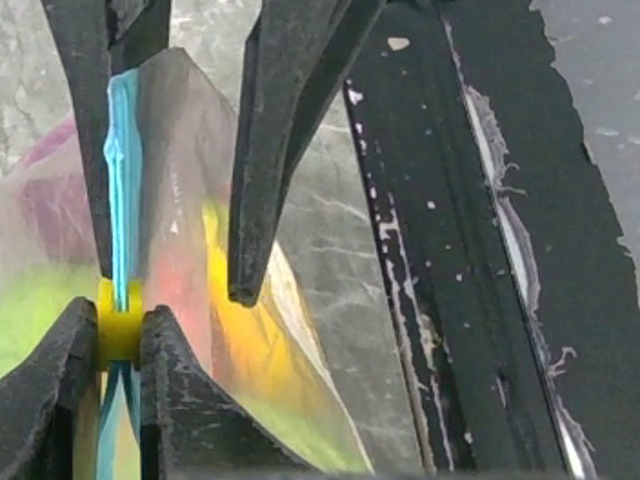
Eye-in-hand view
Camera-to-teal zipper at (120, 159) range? 133 millimetres
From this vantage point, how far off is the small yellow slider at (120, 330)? 123 millimetres
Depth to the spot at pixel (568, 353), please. 395 millimetres
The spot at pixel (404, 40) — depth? 462 millimetres
